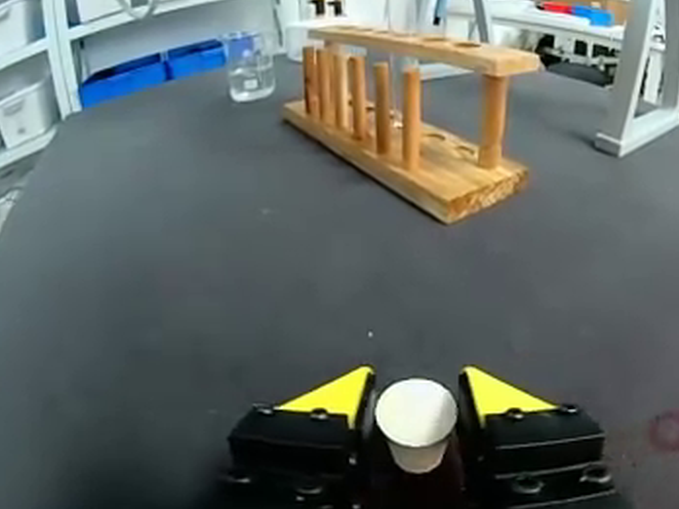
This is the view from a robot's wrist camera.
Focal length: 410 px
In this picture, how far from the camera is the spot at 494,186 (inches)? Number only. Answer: 8.7
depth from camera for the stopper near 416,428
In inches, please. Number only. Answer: 3.7
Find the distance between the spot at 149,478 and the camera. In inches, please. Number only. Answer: 4.5
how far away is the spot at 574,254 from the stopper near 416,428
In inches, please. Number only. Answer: 5.3
